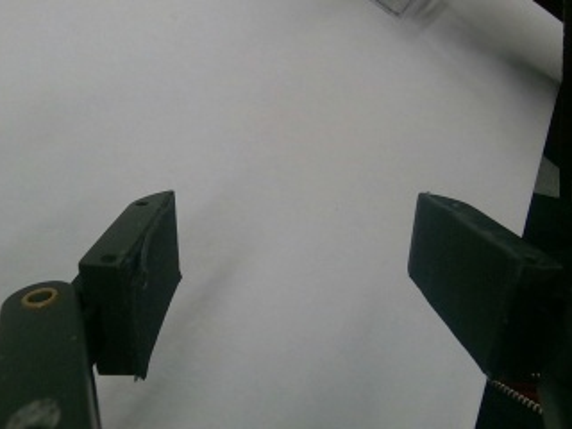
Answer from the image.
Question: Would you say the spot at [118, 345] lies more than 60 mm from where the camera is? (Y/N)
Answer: Y

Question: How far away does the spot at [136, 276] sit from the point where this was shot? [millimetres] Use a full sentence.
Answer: From the viewpoint of this photo, the spot at [136, 276] is 73 mm away.

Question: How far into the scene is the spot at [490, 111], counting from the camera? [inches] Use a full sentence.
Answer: The distance between the lens and the spot at [490, 111] is 12.4 in.

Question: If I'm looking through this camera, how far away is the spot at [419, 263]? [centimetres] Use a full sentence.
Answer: The spot at [419, 263] appears at a camera distance of 11.3 cm.

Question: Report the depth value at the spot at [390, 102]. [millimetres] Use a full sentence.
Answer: In camera coordinates, the spot at [390, 102] has a depth of 269 mm.

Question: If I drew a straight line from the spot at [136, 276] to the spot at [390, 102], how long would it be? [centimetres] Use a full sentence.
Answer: From the spot at [136, 276] to the spot at [390, 102] it is 23.6 cm.

